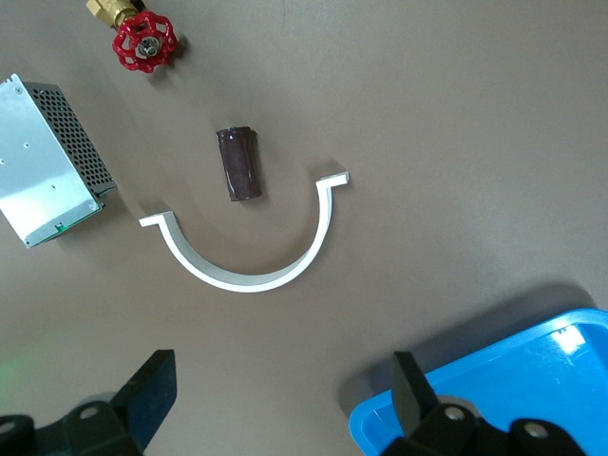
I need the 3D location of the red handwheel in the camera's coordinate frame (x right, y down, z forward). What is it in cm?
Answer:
(-12.9, -14.9, 29.0)
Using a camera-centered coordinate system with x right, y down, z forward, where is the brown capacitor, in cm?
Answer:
(-5.9, -7.4, 31.3)
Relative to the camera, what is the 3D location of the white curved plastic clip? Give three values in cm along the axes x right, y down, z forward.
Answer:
(-8.8, 4.3, 35.7)
